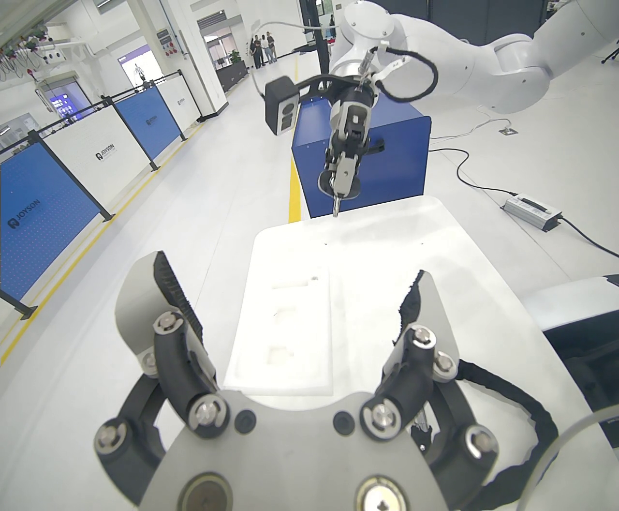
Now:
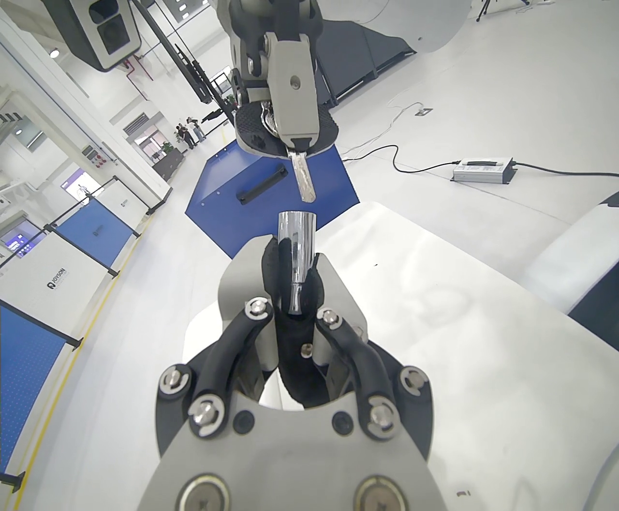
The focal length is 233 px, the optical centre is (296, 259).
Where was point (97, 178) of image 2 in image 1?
[163, 66]
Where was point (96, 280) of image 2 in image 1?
[138, 168]
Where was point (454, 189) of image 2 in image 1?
[500, 216]
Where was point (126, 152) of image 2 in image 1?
[197, 49]
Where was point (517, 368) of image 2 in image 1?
[487, 327]
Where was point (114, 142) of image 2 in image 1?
[189, 34]
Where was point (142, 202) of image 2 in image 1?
[196, 107]
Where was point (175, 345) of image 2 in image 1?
[204, 250]
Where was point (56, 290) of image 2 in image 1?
[102, 162]
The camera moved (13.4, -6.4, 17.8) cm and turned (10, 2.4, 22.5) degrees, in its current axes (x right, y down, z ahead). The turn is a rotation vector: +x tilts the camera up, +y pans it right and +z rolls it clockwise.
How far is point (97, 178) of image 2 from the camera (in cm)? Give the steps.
Match in image 1: (163, 66)
Lens distortion: too large to triangulate
Estimated depth ≈ 499.0 cm
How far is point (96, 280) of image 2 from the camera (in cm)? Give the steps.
Match in image 1: (138, 168)
Lens distortion: too large to triangulate
Estimated depth ≈ 343.7 cm
